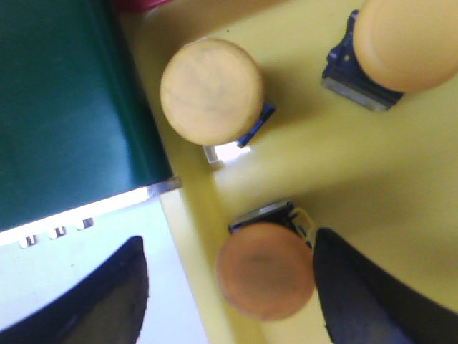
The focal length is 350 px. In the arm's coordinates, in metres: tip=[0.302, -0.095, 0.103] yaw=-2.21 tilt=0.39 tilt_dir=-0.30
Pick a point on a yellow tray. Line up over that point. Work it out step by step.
Yellow tray: pixel (373, 175)
Where the gripper would land: (241, 248)
Error right in the picture ≈ 0.066 m
Error up in the picture ≈ 0.024 m
Picture right, in the arm's axes = (cos(yaw), sin(yaw)) = (cos(-2.21), sin(-2.21)) = (-0.597, -0.803)
Picture up, in the arm's axes = (-sin(yaw), cos(yaw)) = (0.803, -0.597)
Move = error right × picture right + error up × picture up = 0.066 × (-0.597, -0.803) + 0.024 × (0.803, -0.597) = (-0.020, -0.067) m
Target = tip + move = (0.302, -0.095) + (-0.020, -0.067) = (0.282, -0.162) m
Length of the move = √((-0.020)² + (-0.067)²) = 0.070 m
Lined up before moving (within 0.02 m)? 0.070 ≥ 0.02, so no
